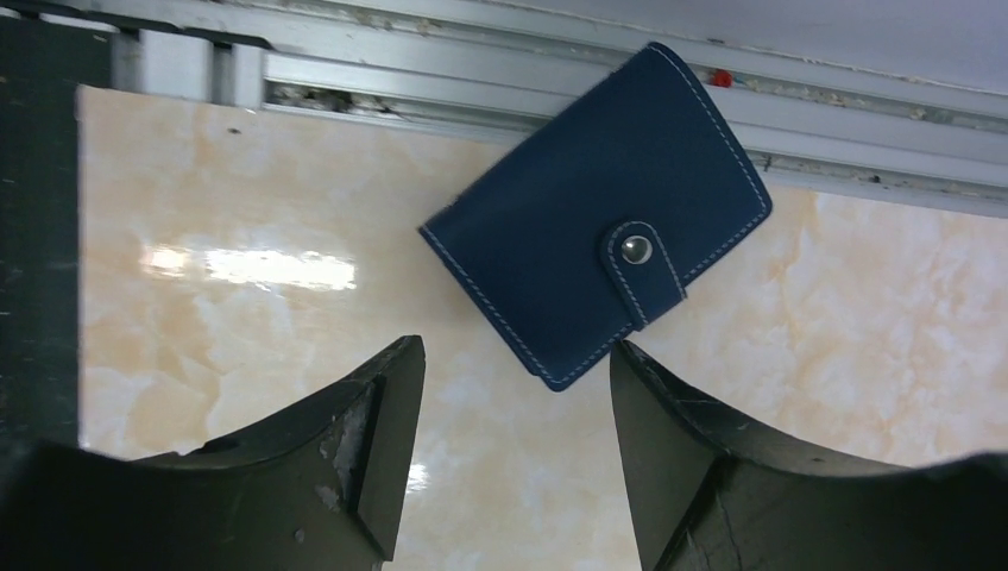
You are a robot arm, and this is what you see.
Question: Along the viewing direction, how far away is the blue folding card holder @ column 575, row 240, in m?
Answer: Estimated at 0.174 m.

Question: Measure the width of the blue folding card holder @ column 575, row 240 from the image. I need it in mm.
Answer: Somewhere near 104 mm.

